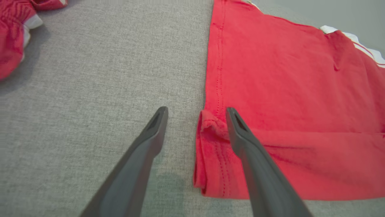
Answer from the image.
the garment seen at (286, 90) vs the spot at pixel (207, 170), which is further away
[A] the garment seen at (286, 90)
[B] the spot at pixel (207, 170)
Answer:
A
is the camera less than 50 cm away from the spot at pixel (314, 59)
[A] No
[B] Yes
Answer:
B
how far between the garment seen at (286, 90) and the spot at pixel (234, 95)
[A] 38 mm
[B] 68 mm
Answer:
B
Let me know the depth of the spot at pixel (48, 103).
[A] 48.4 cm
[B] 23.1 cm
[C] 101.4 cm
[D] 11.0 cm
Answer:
D
